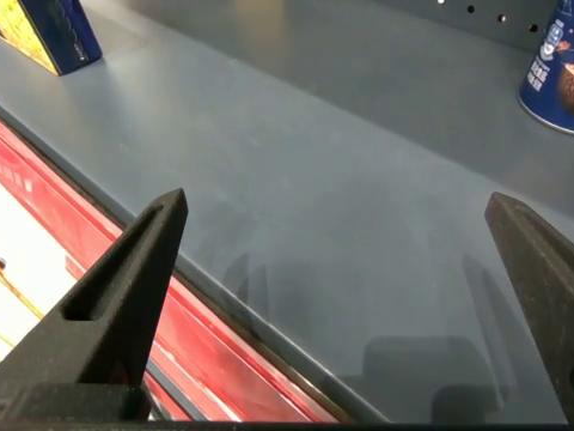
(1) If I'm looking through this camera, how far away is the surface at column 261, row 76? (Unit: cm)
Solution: about 28.7 centimetres
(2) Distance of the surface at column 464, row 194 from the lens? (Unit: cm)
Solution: about 20.3 centimetres
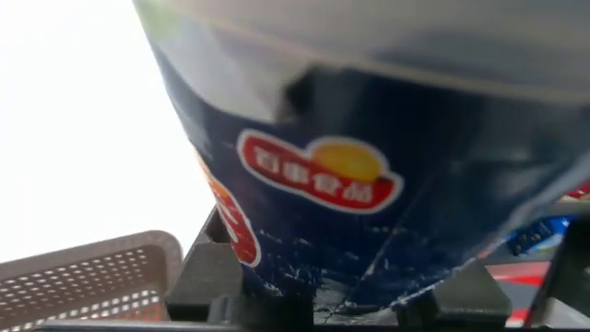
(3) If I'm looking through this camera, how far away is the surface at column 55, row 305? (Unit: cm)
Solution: about 32.4 centimetres
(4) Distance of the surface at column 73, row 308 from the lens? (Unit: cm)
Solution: about 34.4 centimetres
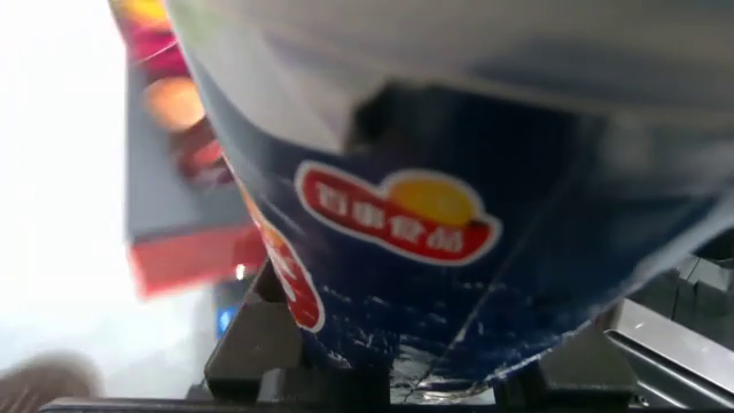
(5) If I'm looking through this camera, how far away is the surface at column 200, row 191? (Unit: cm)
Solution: about 27.6 centimetres
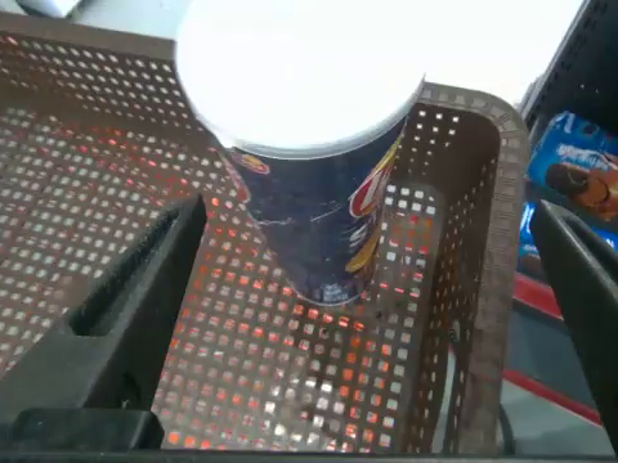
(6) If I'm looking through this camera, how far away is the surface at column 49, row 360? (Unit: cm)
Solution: about 7.6 centimetres
